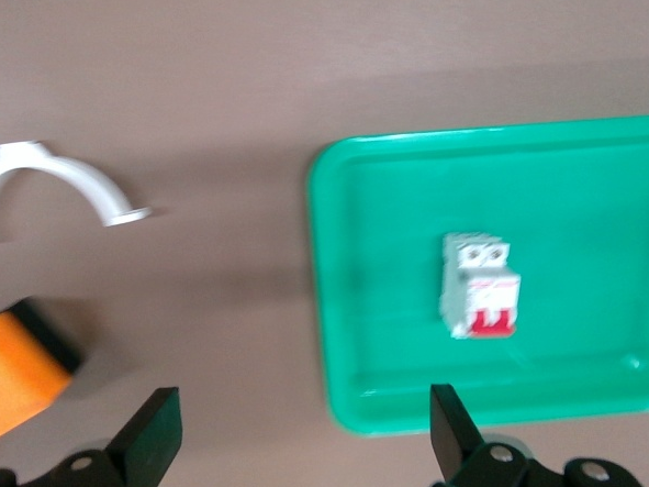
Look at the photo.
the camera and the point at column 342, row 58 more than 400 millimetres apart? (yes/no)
no

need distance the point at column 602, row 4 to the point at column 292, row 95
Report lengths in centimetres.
approximately 23.6 centimetres

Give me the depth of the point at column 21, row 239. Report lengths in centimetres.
approximately 34.7 centimetres

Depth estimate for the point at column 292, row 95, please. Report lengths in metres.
approximately 0.317 metres

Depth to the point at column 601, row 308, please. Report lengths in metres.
approximately 0.375 metres

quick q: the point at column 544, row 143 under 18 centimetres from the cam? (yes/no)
no

